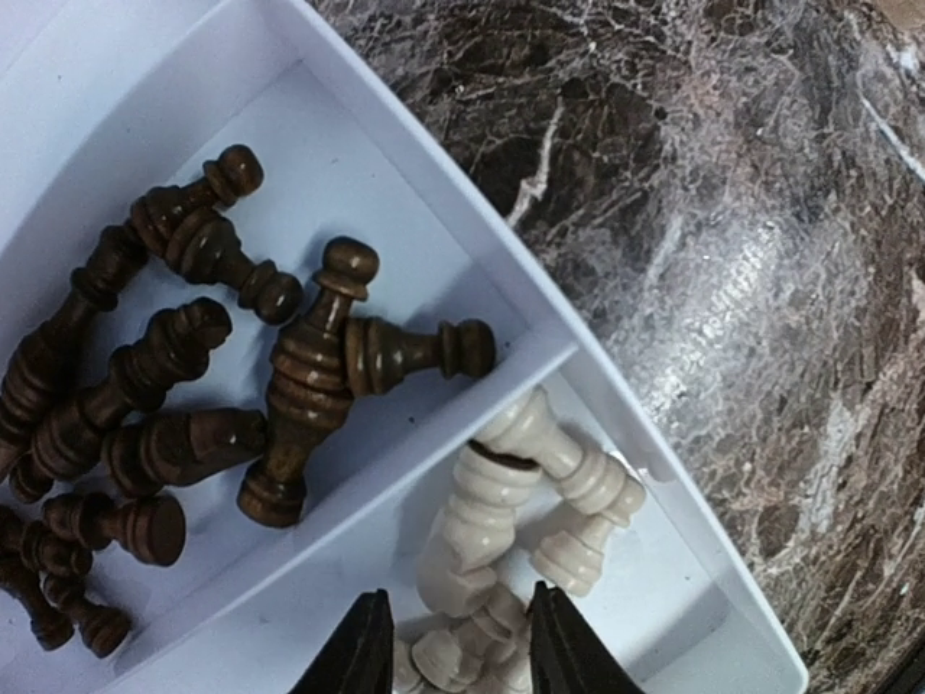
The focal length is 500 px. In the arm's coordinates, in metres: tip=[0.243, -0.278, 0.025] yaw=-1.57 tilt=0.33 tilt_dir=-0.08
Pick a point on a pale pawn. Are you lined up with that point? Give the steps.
Pale pawn: pixel (567, 557)
Spot straight below the gripper: (462, 609)
Offset right in the picture ≈ 0.022 m
Offset up in the picture ≈ 0.009 m
Picture right, in the arm's axes = (cos(yaw), sin(yaw)) = (cos(-1.57), sin(-1.57)) = (0.001, -1.000)
Picture up, in the arm's axes = (-sin(yaw), cos(yaw)) = (1.000, 0.001)
Move = offset right × picture right + offset up × picture up = 0.022 × (0.001, -1.000) + 0.009 × (1.000, 0.001) = (0.009, -0.022) m
Target = tip + move = (0.243, -0.278) + (0.009, -0.022) = (0.252, -0.300) m
Distance to move = √(0.009² + (-0.022)²) = 0.024 m
Lined up (within 0.02 m)? 0.024 ≥ 0.02, so no
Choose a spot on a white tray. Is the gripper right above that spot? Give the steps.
White tray: pixel (255, 73)
Spot straight below the gripper: (462, 609)
Offset right in the picture ≈ -0.043 m
Offset up in the picture ≈ 0.114 m
Picture right, in the arm's axes = (cos(yaw), sin(yaw)) = (cos(-1.57), sin(-1.57)) = (0.001, -1.000)
Picture up, in the arm's axes = (-sin(yaw), cos(yaw)) = (1.000, 0.001)
Move = offset right × picture right + offset up × picture up = -0.043 × (0.001, -1.000) + 0.114 × (1.000, 0.001) = (0.114, 0.043) m
Target = tip + move = (0.243, -0.278) + (0.114, 0.043) = (0.357, -0.235) m
Distance to move = √(0.114² + 0.043²) = 0.122 m
Lined up (within 0.02 m)? 0.122 ≥ 0.02, so no
